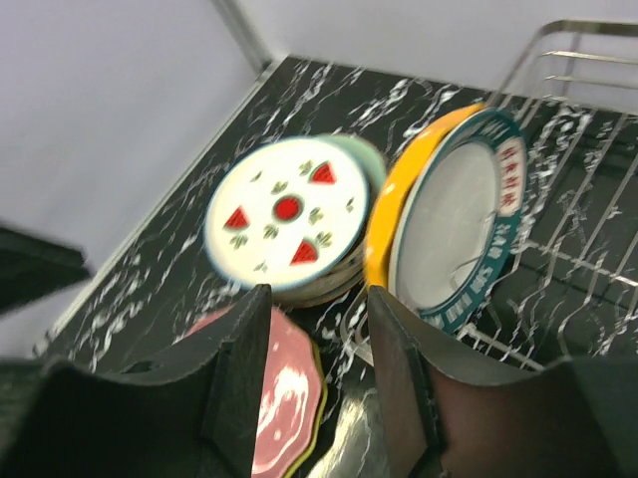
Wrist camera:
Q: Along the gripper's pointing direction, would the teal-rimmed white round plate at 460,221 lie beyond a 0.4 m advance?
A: no
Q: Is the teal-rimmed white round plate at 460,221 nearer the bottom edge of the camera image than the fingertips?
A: no
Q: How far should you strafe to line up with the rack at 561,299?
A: right 0.237 m
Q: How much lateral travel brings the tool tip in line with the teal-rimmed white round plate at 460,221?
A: right 0.128 m
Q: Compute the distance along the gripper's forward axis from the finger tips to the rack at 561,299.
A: 0.121 m
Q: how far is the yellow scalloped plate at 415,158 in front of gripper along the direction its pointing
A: 0.136 m
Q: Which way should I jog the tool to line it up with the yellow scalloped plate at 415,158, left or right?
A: right
